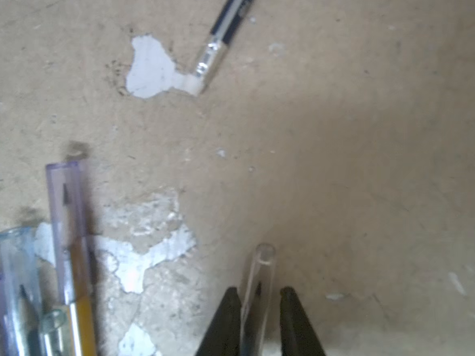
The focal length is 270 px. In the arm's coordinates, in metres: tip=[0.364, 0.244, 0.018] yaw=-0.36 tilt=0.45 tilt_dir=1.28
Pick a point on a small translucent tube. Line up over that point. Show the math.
Small translucent tube: at (14, 239)
Going straight down, the gripper lands at: (260, 300)
Gap right in the image: about -0.089 m
Gap up in the image: about 0.020 m
Image right, in the arm's axes = (cos(yaw), sin(yaw)) = (cos(-0.36), sin(-0.36)) = (0.936, -0.352)
Image up, in the arm's axes = (-sin(yaw), cos(yaw)) = (0.352, 0.936)
Move = gap right * image right + gap up * image up = -0.089 * (0.936, -0.352) + 0.020 * (0.352, 0.936) = (-0.076, 0.050) m
Goal = tip + move = (0.364, 0.244) + (-0.076, 0.050) = (0.288, 0.294) m
Length of the move = sqrt((-0.076)^2 + 0.050^2) = 0.091 m
Lined up to begin with (within 0.02 m)? 0.091 >= 0.02, so no
